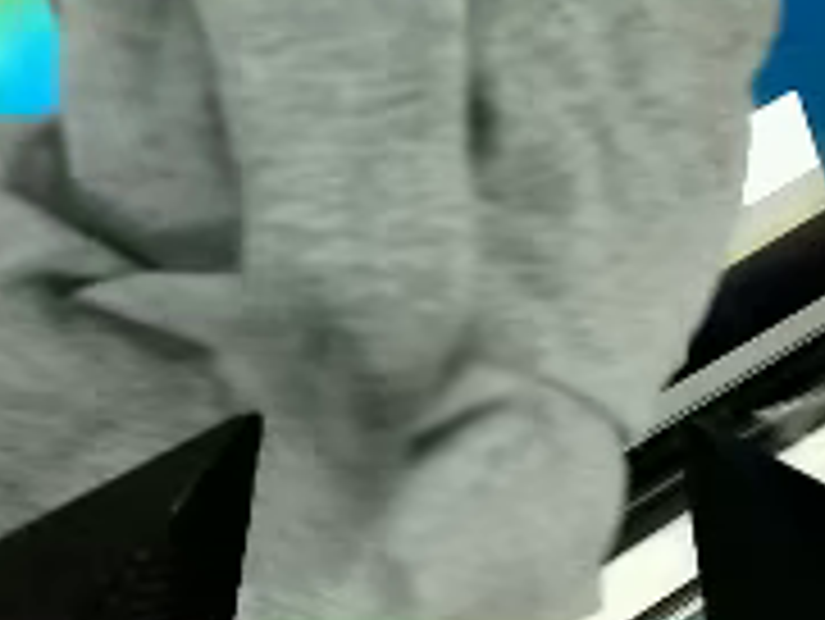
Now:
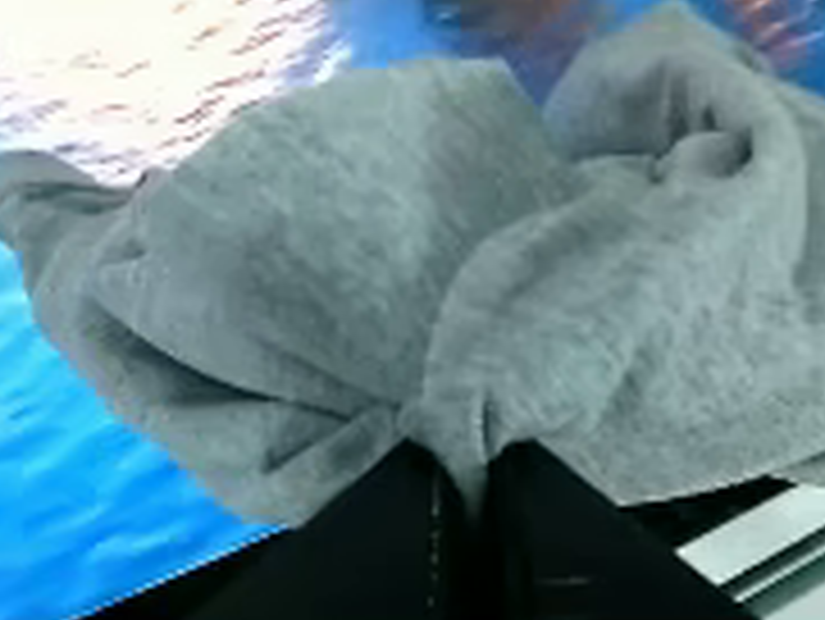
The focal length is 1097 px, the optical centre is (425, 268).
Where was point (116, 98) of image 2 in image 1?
out of view
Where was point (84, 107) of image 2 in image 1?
out of view
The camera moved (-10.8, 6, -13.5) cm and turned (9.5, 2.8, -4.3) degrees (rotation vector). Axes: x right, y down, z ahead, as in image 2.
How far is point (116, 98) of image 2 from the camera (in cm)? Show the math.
Match in image 1: out of view, so can't triangulate
Depth ≈ 37.0 cm
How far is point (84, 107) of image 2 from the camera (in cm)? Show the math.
Match in image 1: out of view, so can't triangulate
Depth ≈ 36.6 cm
